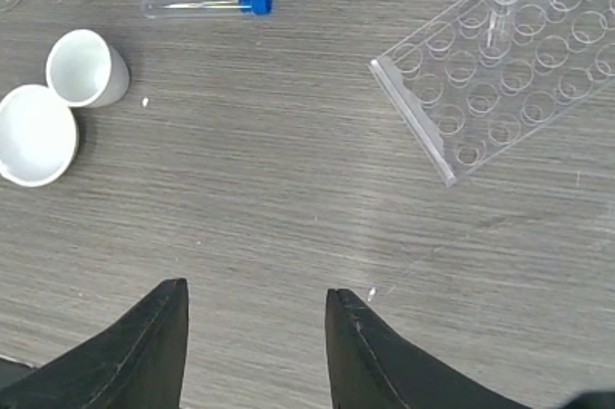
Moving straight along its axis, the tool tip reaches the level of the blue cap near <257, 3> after 10 inches.
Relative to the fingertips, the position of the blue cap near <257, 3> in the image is higher.
